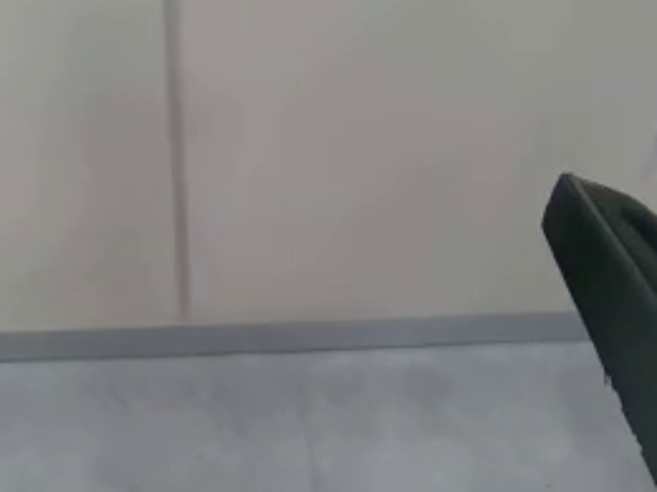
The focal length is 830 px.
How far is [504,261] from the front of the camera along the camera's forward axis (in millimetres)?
805

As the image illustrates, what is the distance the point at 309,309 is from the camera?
804 millimetres

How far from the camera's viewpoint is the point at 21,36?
556mm

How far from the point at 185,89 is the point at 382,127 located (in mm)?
161

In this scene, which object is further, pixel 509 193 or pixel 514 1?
pixel 509 193

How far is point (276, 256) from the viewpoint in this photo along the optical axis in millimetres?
749

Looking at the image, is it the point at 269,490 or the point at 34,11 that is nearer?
the point at 34,11

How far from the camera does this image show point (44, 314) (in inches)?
29.32

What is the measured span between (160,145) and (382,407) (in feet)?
1.262

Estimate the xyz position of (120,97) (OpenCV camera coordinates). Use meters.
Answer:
(-0.158, -0.112, 0.606)

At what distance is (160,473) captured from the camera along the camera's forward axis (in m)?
0.784

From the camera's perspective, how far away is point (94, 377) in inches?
33.57

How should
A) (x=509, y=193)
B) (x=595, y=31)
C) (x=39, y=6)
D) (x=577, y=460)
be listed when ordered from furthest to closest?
(x=577, y=460) > (x=509, y=193) > (x=595, y=31) > (x=39, y=6)

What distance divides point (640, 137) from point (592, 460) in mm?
324

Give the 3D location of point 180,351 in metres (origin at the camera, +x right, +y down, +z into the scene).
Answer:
(-0.162, 0.115, 0.882)

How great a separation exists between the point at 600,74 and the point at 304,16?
0.788ft

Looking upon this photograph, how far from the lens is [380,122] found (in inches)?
26.31

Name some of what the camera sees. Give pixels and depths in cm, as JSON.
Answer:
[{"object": "cabinet doors", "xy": [168, 31], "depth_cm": 57.7}]
